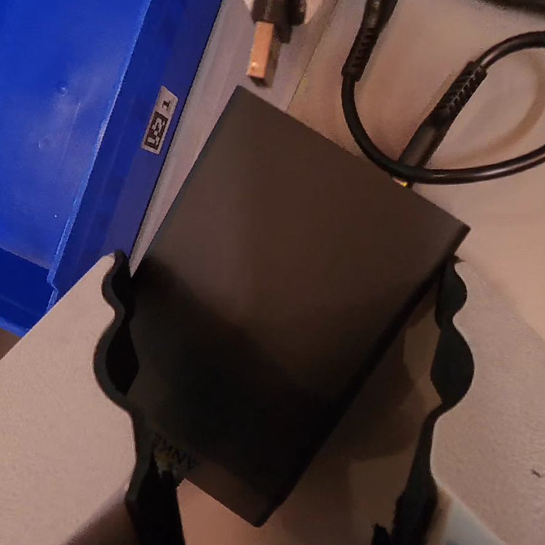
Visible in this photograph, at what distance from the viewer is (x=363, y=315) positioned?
12.6 centimetres

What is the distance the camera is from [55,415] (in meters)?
0.081

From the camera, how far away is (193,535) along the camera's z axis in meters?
0.170

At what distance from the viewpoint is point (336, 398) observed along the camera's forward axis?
12.8 centimetres

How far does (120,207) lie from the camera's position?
1.088ft

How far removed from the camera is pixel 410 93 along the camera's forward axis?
0.150 metres

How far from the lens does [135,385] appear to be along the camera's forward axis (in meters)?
0.140

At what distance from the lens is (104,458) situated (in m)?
0.073

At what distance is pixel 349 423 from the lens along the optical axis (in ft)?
0.516
